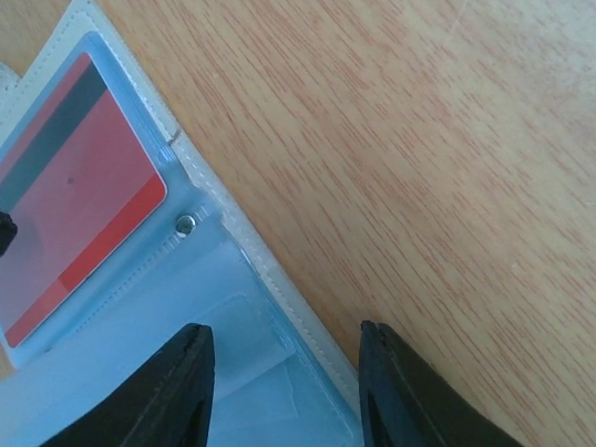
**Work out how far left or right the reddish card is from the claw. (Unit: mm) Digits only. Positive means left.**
+64

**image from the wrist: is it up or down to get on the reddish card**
up

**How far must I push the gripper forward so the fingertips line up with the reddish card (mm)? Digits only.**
47

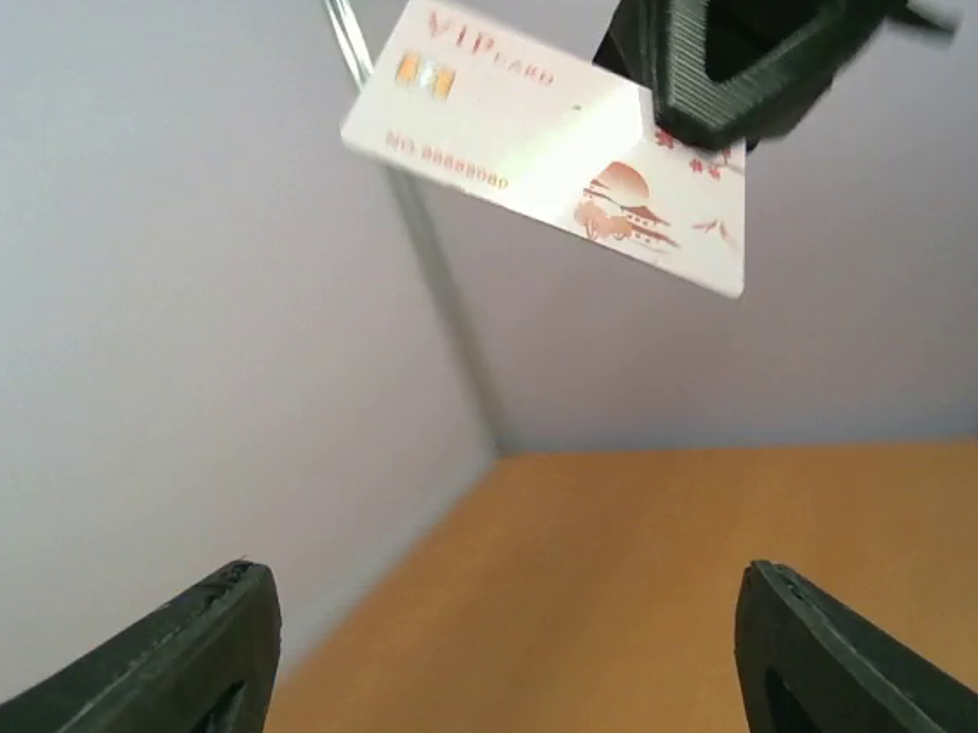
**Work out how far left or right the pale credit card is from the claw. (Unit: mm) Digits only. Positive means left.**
-32

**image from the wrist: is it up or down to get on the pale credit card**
up

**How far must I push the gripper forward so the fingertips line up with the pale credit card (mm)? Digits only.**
70

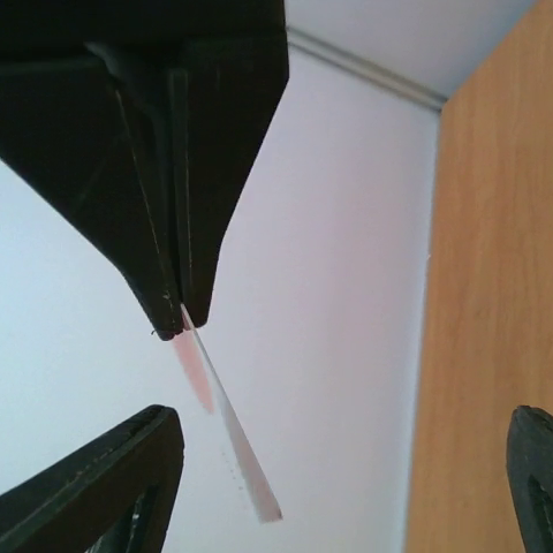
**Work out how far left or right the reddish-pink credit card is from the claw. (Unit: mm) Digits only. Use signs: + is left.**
+44

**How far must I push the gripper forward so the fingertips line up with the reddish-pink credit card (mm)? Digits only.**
30

